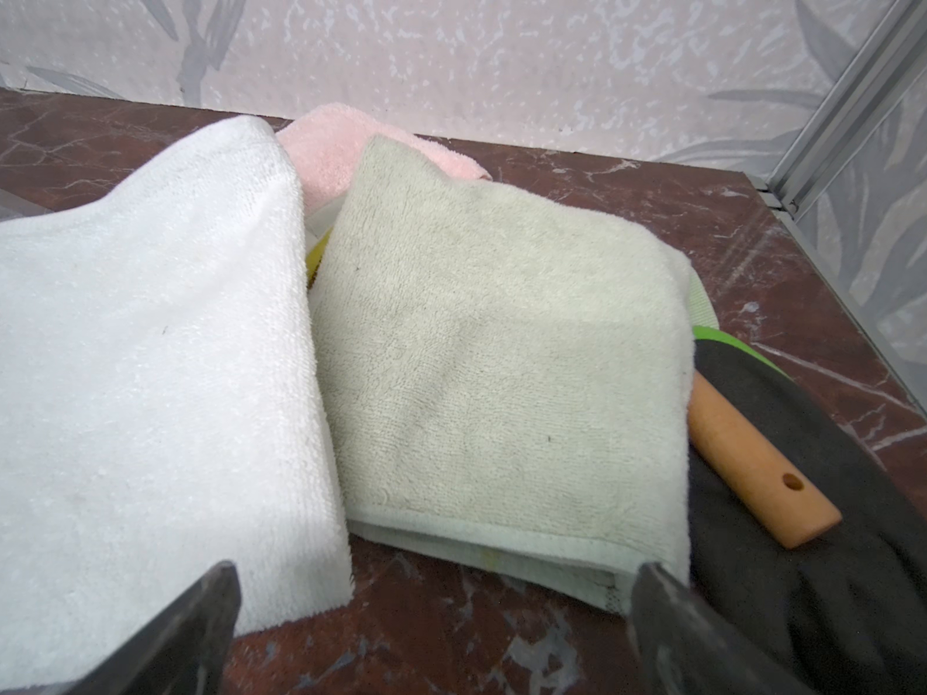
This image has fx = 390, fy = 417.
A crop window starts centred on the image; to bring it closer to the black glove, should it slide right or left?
Right.

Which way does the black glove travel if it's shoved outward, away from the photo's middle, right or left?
Right.

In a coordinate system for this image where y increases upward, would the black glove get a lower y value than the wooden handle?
Yes.

